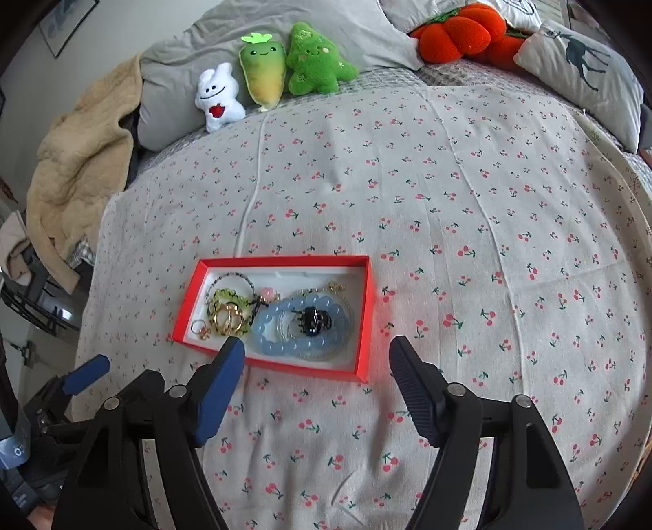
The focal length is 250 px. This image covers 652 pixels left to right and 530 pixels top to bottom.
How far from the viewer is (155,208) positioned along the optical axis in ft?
1.459

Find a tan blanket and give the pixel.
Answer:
(77, 162)

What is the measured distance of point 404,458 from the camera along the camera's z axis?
150 millimetres

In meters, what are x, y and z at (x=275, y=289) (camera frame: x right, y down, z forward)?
(-0.039, 0.013, 0.225)

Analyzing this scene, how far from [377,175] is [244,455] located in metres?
0.354

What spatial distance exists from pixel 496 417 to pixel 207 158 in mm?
525

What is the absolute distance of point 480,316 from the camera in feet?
0.605

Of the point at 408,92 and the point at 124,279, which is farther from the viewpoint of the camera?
the point at 124,279

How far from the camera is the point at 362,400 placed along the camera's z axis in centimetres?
18.9

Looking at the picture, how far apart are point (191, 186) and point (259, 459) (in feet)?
1.474

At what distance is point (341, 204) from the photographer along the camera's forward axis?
0.926ft

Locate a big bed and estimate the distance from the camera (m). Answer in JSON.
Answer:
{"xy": [448, 212], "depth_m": 0.241}

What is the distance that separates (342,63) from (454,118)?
316 millimetres

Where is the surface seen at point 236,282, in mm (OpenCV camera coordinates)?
(-82, 7, 240)

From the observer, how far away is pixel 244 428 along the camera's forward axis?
0.661 feet

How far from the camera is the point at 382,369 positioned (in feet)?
0.640

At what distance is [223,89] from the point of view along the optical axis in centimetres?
46.6

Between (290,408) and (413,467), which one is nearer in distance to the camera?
(413,467)

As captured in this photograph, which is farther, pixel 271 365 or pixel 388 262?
pixel 388 262
